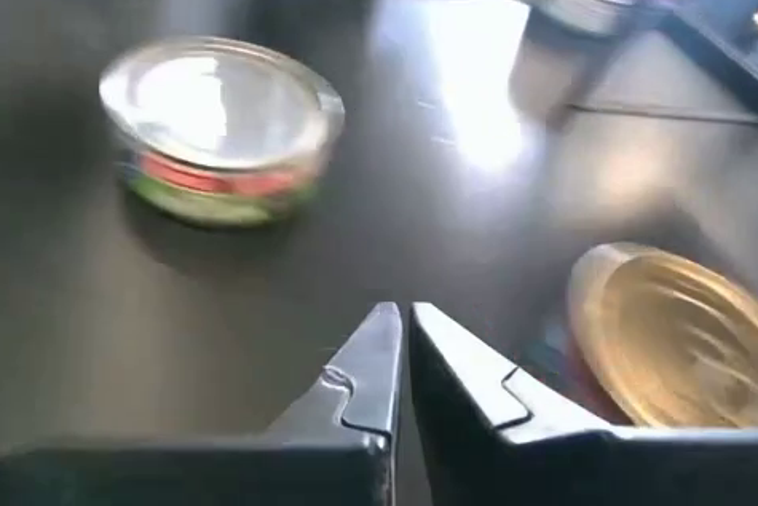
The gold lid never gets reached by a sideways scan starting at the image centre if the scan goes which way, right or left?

Left

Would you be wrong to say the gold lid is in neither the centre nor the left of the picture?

No

